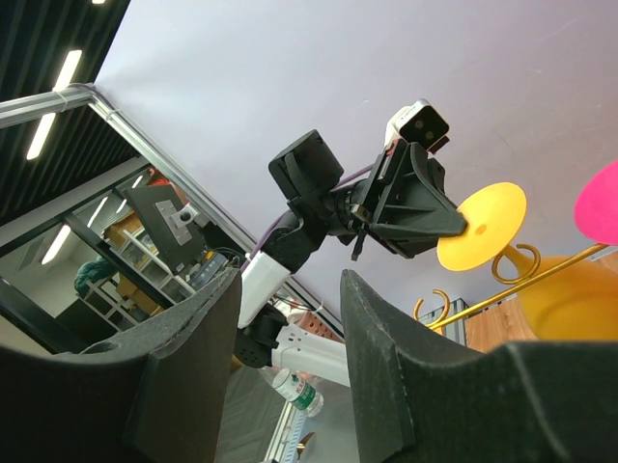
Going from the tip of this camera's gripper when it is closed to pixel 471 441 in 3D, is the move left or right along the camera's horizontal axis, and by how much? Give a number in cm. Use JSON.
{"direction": "right", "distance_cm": 2.5}

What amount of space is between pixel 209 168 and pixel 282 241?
1.542 feet

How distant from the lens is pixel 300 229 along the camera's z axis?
17.43 inches

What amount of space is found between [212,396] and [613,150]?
763mm

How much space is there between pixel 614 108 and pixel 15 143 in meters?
3.587

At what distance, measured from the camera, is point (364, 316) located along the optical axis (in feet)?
0.313

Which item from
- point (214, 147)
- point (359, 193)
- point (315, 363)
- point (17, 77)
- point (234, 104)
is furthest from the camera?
point (17, 77)

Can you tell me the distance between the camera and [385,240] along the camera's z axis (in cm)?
35.0

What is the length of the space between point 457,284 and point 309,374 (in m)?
0.463

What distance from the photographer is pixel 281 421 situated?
3.339 ft

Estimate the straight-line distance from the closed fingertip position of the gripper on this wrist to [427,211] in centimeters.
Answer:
19.9

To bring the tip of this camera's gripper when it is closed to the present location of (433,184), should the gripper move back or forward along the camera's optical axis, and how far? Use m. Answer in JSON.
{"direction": "forward", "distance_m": 0.189}

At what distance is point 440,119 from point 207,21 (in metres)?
0.529

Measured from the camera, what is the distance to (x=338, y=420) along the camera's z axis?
84.1cm

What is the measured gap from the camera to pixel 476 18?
0.581 metres

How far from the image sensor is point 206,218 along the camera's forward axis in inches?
36.03

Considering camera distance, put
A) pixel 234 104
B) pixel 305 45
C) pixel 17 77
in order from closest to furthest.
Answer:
1. pixel 305 45
2. pixel 234 104
3. pixel 17 77

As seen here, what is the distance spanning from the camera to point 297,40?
0.671 metres

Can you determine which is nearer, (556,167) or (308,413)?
(556,167)

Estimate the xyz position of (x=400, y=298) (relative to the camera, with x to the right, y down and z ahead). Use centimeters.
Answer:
(22.4, 16.6, 89.3)

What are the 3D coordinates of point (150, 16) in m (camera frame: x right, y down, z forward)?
(-0.304, -0.414, 0.725)

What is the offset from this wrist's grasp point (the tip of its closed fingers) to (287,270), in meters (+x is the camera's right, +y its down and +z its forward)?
(-0.019, 0.035, 0.348)

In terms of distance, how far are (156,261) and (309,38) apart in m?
3.854

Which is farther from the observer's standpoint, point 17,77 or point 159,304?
point 159,304

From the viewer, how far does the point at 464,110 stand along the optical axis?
0.651 m

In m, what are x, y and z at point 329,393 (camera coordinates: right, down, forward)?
(0.060, 0.417, 0.949)
